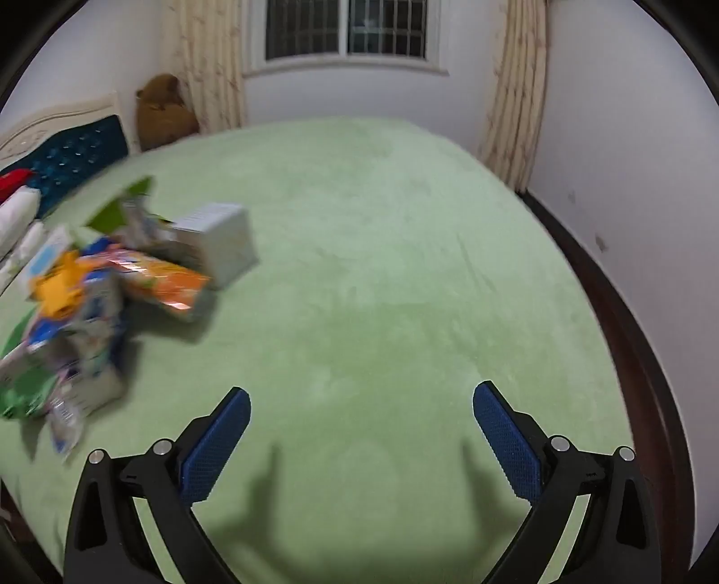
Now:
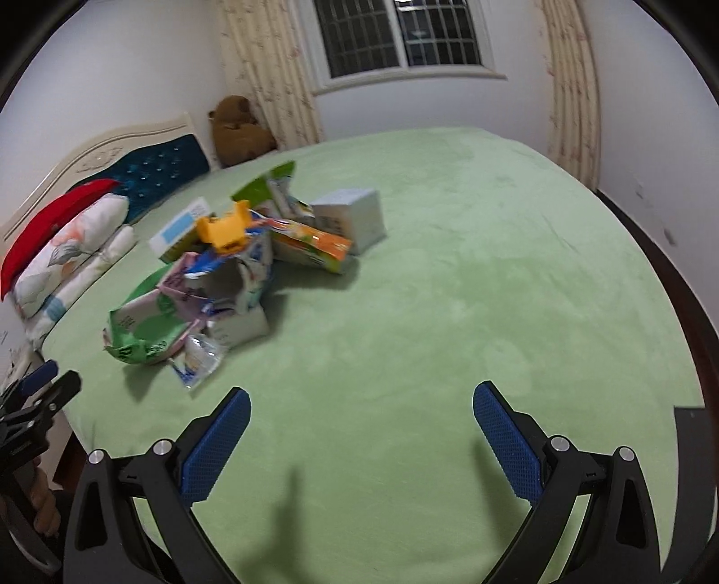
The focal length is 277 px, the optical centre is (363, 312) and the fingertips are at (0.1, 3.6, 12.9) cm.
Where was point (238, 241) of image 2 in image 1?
[69, 303]
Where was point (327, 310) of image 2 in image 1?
[176, 373]
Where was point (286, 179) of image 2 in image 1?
[143, 198]
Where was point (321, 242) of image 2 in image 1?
[166, 287]
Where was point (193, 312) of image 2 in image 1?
[59, 365]
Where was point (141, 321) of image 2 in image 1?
[17, 378]
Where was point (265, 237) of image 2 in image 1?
[109, 283]
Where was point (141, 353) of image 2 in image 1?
[22, 414]
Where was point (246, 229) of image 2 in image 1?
[83, 279]
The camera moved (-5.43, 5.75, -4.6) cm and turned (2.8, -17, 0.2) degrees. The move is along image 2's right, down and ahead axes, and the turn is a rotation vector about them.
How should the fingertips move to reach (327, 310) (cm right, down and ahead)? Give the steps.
Match in image 1: (176, 373)
Lens distortion: too large to triangulate
Estimated depth: about 24.4 cm
Right of the camera = (x - centre x) * depth / focal length = (327 - 363) * 24.4 / 277 = -3.2 cm
Down from the camera = (y - centre y) * depth / focal length = (310 - 312) * 24.4 / 277 = -0.2 cm
Offset = (right, down, depth) - fingertips = (-3.2, -0.2, 24.4) - (0.1, 3.6, 12.9) = (-3.3, -3.8, 11.5) cm
Between the fingers? no
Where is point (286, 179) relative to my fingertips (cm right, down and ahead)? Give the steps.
Match in image 1: (143, 198)
Lens distortion: too large to triangulate
Estimated depth: about 28.3 cm
Right of the camera: about -8.8 cm
Down from the camera: about -15.3 cm
Offset = (right, down, depth) - fingertips = (-8.8, -15.3, 28.3) - (0.1, 3.6, 12.9) = (-8.9, -18.9, 15.4) cm
Between the fingers? no
